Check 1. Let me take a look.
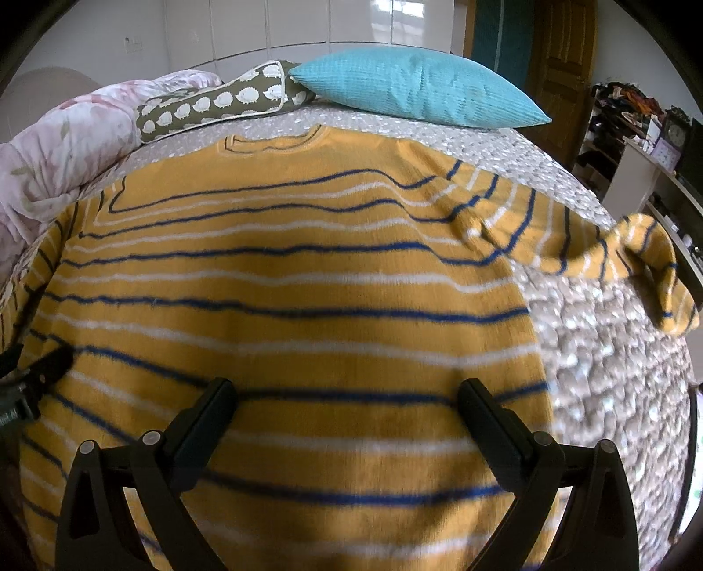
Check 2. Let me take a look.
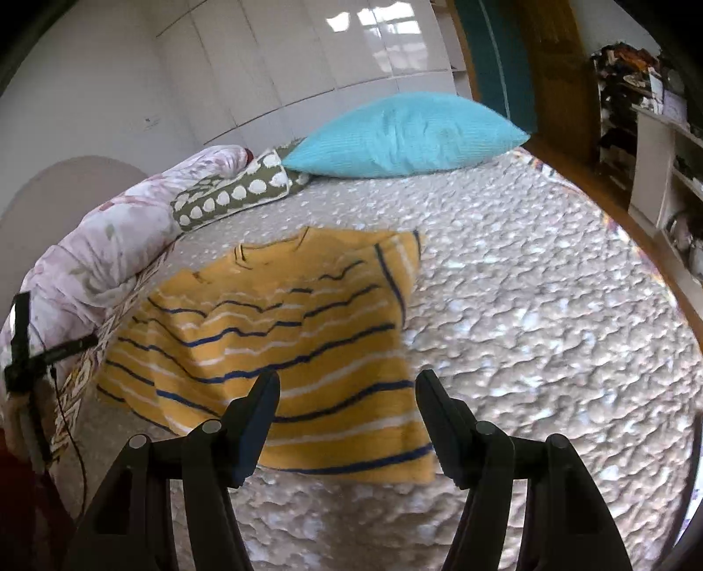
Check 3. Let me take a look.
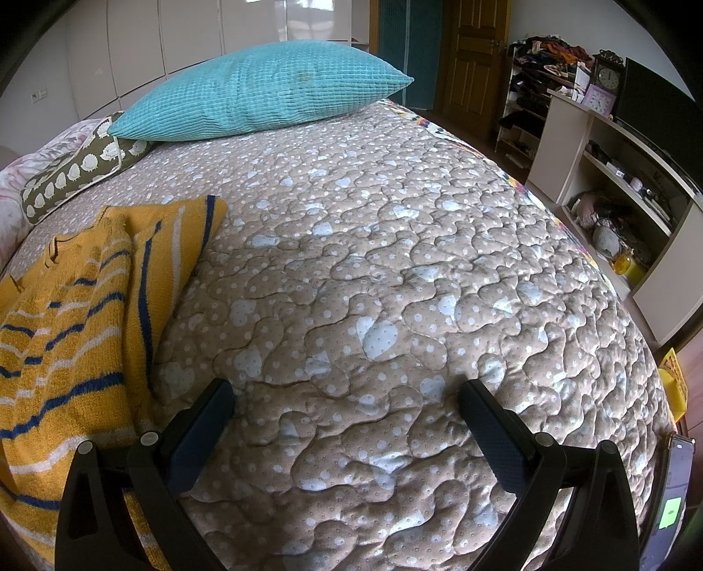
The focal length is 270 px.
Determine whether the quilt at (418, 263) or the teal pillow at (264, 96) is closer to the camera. quilt
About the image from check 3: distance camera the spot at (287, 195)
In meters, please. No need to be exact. 0.18
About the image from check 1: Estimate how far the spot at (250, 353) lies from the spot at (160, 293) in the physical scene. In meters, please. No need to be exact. 0.07
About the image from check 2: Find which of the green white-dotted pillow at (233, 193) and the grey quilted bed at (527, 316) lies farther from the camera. green white-dotted pillow
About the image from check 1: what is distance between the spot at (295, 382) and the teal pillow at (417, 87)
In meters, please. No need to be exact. 0.40
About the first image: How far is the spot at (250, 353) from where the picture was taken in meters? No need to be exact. 0.11
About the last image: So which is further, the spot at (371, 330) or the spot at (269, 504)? spot at (371, 330)
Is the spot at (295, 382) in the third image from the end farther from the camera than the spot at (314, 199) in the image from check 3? No.
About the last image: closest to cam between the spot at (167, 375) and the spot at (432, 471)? spot at (432, 471)
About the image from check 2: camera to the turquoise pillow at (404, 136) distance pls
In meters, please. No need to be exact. 0.34
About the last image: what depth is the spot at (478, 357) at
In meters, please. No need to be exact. 0.10
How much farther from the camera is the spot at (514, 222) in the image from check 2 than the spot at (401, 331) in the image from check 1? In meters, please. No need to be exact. 0.13
